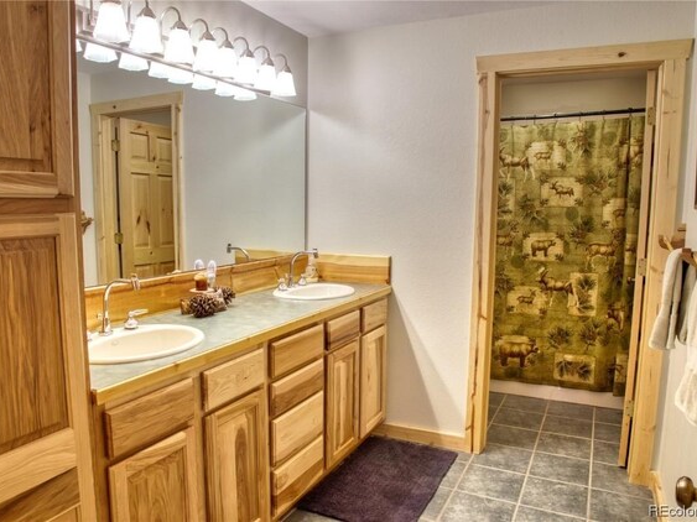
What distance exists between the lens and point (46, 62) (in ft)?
3.29

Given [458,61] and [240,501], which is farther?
[458,61]

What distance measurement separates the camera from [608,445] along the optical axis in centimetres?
304

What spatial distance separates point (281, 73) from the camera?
277 centimetres

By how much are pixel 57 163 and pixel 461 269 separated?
2199 millimetres

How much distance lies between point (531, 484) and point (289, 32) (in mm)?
2623

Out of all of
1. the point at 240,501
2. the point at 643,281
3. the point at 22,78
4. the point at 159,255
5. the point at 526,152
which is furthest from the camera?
the point at 526,152

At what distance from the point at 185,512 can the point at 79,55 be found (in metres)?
1.55

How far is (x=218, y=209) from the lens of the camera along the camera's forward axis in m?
2.59

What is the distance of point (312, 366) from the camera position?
2270 millimetres

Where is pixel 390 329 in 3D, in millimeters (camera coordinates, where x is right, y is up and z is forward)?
(239, -393, 3080)

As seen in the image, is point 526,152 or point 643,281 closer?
point 643,281

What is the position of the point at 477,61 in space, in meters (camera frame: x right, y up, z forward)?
(0.65, 1.01, 2.74)

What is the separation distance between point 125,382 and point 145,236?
38.3 inches

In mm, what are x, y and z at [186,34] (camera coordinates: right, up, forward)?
(-657, 919, 2155)

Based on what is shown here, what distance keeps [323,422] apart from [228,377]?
2.58ft

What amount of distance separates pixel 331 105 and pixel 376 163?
0.44m

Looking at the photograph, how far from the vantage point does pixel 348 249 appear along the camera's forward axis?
3.13m

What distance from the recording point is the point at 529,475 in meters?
2.69

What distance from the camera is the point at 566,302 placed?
3651 millimetres

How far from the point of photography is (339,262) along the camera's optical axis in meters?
3.14

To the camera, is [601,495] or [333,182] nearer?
[601,495]

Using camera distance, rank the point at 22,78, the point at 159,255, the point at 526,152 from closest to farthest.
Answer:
the point at 22,78, the point at 159,255, the point at 526,152
